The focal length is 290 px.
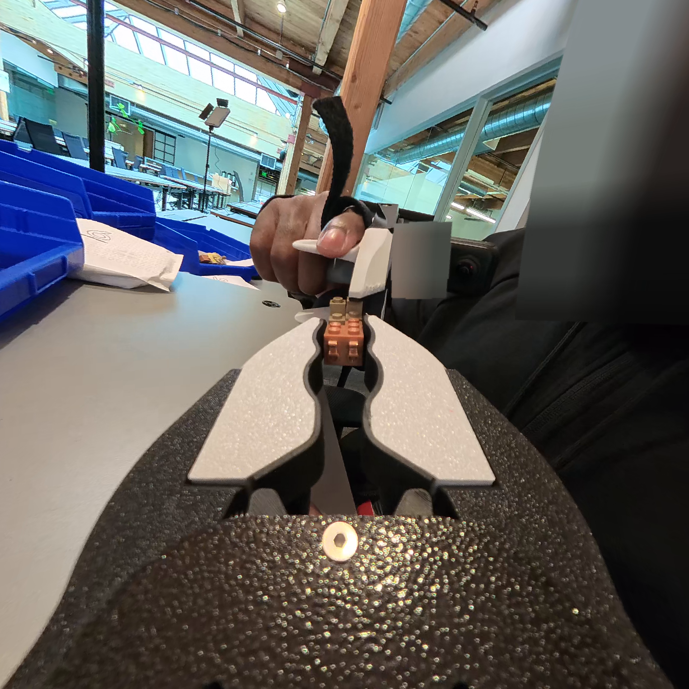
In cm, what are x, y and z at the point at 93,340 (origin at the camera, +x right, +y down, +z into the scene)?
(-25.2, -0.4, 29.1)

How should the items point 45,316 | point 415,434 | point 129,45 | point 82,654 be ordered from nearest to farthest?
point 82,654 → point 415,434 → point 45,316 → point 129,45

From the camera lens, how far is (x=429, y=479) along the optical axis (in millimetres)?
62

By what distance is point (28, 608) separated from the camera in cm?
11.8

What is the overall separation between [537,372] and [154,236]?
87.6 centimetres

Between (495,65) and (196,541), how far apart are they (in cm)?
362.9

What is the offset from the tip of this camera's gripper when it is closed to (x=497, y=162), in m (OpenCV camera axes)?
(2.148, -2.533, 3.903)

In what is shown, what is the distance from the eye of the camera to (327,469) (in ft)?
0.762

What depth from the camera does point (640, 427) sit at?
0.159 meters

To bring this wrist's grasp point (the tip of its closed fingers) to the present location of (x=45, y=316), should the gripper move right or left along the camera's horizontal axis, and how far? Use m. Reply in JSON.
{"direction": "left", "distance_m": 0.310}

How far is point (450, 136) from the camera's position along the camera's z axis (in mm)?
3657

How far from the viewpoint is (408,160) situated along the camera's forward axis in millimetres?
4665

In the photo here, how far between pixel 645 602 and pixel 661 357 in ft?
0.413

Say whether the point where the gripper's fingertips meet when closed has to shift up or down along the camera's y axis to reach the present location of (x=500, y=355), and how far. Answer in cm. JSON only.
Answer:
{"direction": "down", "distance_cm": 2.0}

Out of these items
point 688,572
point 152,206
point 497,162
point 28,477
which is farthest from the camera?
point 497,162

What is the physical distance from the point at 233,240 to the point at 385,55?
126.7 cm

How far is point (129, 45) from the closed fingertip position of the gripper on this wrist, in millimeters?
7662

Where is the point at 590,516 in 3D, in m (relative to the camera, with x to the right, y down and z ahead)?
(0.133, 0.093, 0.156)

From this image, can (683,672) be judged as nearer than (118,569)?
No

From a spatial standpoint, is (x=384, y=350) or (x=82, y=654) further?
(x=384, y=350)

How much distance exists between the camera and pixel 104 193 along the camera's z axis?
64.4 centimetres

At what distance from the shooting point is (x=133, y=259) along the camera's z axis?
43.5 centimetres

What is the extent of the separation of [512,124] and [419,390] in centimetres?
392.3

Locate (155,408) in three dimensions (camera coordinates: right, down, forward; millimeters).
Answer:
(-154, 52, 236)

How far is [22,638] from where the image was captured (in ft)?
0.364

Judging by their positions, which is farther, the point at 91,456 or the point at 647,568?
the point at 91,456

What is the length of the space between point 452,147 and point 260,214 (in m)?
4.510
